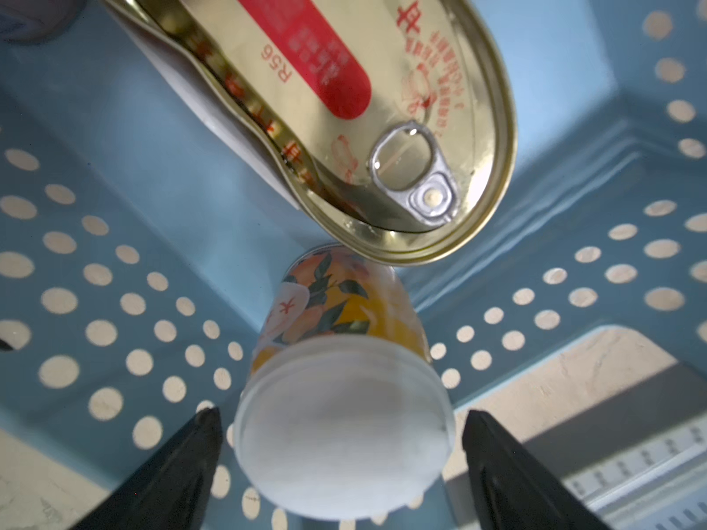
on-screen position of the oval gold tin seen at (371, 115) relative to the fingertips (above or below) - Above
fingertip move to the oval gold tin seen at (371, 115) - 0 in to the right, 3 in up, 1 in forward
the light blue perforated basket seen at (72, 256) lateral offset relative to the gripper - 3 in to the left
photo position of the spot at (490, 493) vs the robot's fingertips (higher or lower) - Lower
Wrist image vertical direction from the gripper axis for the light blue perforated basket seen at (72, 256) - Up
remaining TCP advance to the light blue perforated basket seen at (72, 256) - 1 in
